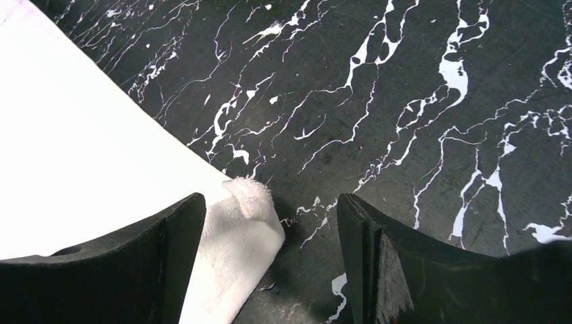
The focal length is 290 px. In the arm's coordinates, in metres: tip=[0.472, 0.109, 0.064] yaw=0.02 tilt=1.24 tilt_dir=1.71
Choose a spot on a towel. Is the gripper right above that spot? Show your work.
Towel: pixel (96, 168)
Spot straight below the gripper: (294, 214)
Offset right in the image ≈ -0.183 m
Offset up in the image ≈ 0.051 m
Image right, in the arm's axes = (cos(yaw), sin(yaw)) = (cos(0.02), sin(0.02)) = (1.000, 0.020)
Image up, in the arm's axes = (-sin(yaw), cos(yaw)) = (-0.020, 1.000)
Move = offset right × image right + offset up × image up = -0.183 × (1.000, 0.020) + 0.051 × (-0.020, 1.000) = (-0.184, 0.047) m
Goal = tip + move = (0.472, 0.109) + (-0.184, 0.047) = (0.288, 0.156) m
Length of the move = √((-0.184)² + 0.047²) = 0.190 m
Lined up (within 0.02 m)? 0.190 ≥ 0.02, so no
